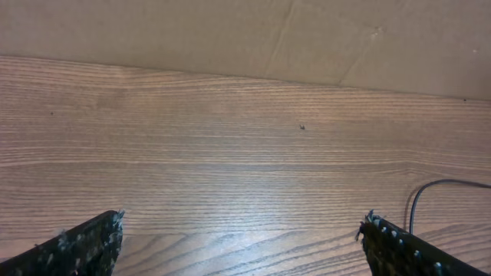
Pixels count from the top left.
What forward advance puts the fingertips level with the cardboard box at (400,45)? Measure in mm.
Approximately 354 millimetres.

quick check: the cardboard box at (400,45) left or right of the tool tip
Right, that's it.

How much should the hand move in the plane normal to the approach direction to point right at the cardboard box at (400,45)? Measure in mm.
Move the gripper 248 millimetres to the right and 32 millimetres up.

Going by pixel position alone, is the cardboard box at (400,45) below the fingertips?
No.

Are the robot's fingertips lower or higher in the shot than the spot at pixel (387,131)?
The robot's fingertips are lower in the shot.

